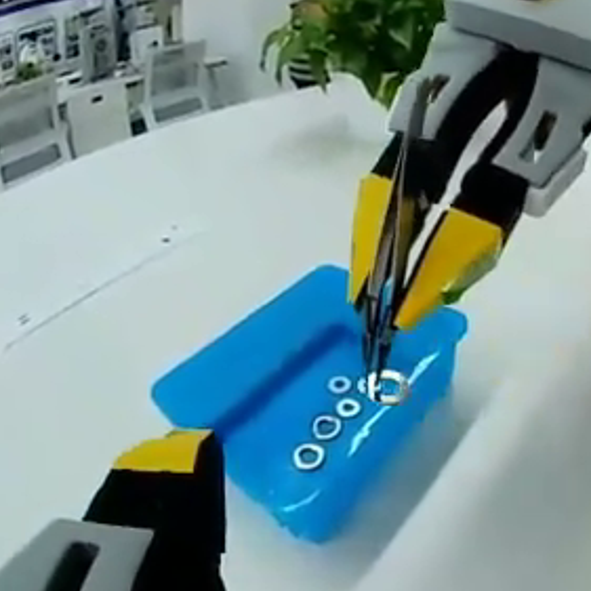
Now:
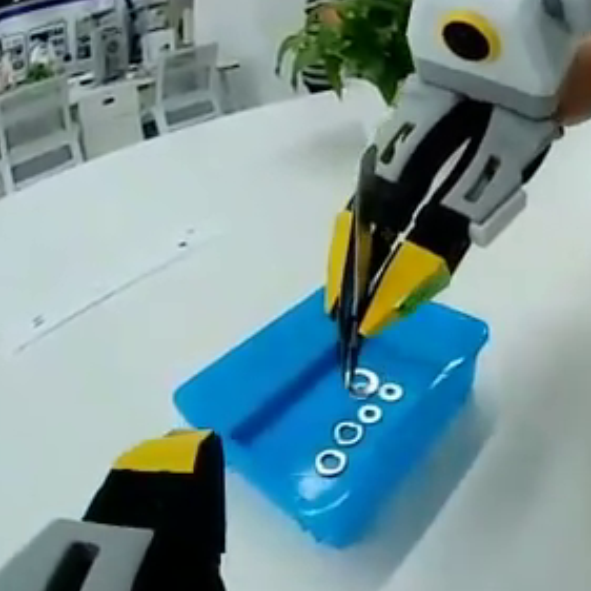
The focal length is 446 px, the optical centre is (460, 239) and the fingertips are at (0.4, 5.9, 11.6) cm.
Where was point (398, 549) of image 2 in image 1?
[376, 544]
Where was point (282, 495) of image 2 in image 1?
[260, 490]
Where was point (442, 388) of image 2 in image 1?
[420, 382]
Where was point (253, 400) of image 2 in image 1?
[231, 395]
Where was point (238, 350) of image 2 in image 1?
[216, 344]
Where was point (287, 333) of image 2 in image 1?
[267, 325]
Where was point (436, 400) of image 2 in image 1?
[415, 394]
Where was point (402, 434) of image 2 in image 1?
[380, 428]
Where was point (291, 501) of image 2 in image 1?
[268, 496]
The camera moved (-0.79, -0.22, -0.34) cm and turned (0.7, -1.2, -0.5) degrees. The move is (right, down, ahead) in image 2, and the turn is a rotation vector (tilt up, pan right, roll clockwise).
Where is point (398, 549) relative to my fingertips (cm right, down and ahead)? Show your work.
Match in image 1: (376, 544)
Lens distortion: too large to triangulate
Estimated depth ≈ 18.9 cm
Right of the camera ≈ -3.2 cm
Down from the camera ≈ 16.1 cm
Offset = (right, down, depth) − fingertips = (-3.2, 16.1, 18.9) − (0.4, 5.9, 11.6) = (-3.6, 10.2, 7.3) cm
Between the fingers? no
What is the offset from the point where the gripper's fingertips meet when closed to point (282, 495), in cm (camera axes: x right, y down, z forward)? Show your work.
Match in image 1: (260, 490)
Lens distortion: too large to triangulate
Estimated depth ≈ 16.1 cm
Right of the camera ≈ -7.8 cm
Down from the camera ≈ 11.2 cm
Offset = (right, down, depth) − fingertips = (-7.8, 11.2, 16.1) − (0.4, 5.9, 11.6) = (-8.2, 5.3, 4.5) cm
Between the fingers? no
